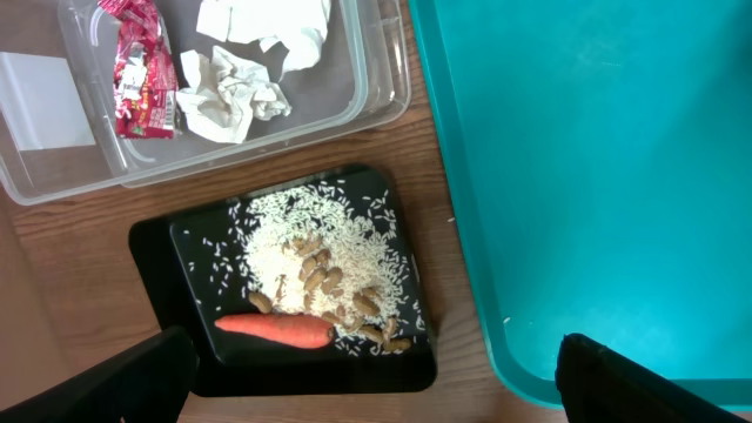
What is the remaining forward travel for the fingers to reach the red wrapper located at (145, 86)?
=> ~27.2 centimeters
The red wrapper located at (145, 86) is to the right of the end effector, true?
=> no
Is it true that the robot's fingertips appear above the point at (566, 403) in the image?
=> yes
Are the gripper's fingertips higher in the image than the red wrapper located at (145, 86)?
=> no
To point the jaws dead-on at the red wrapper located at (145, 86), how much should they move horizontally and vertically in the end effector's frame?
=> 20.1 centimeters to the left, then 2.6 centimeters up
